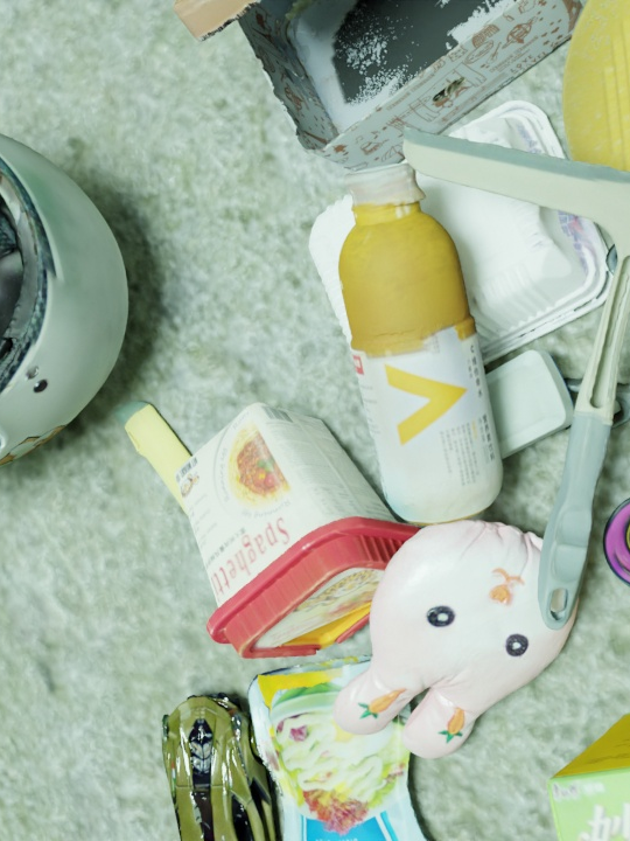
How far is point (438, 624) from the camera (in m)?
0.589
